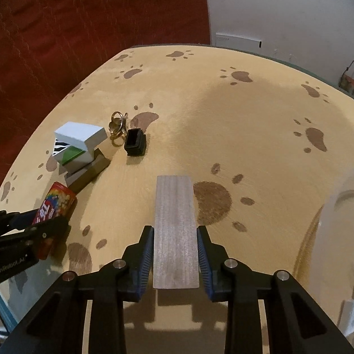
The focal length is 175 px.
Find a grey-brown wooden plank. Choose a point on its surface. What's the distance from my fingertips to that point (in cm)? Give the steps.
Where the fingertips would meet: at (177, 233), depth ≈ 12.9 cm
Grey-brown wooden plank: at (174, 207), depth ≈ 12.4 cm
Ahead = object depth − fingertip depth = 12.4 − 12.9 = -0.5 cm
Right of the fingertips ≈ -0.2 cm
Down from the fingertips ≈ -2.1 cm
Straight-line distance = √(ahead² + right² + down²) = √((-0.5)² + (-0.2)² + (-2.1)²) = 2.2 cm
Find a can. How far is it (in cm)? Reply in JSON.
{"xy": [58, 203], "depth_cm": 15.7}
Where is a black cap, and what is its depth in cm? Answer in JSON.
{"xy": [135, 140], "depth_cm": 18.8}
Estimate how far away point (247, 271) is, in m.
0.067
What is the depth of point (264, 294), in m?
0.060
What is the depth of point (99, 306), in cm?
4.7
